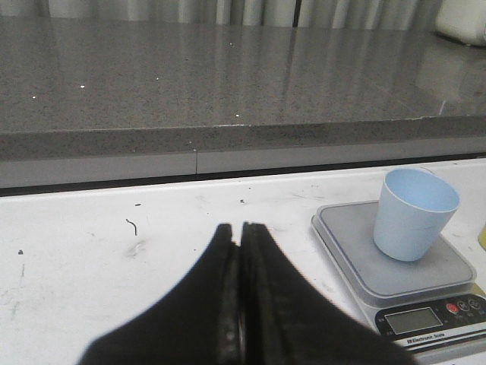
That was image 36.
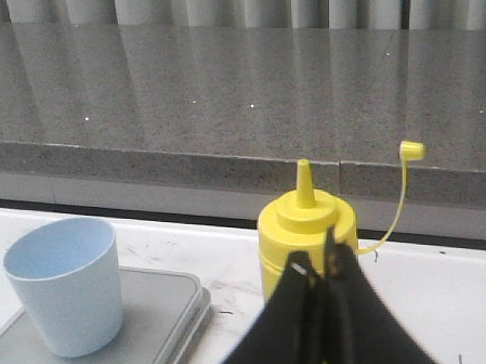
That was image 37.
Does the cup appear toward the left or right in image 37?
Left.
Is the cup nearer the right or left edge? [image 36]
Right.
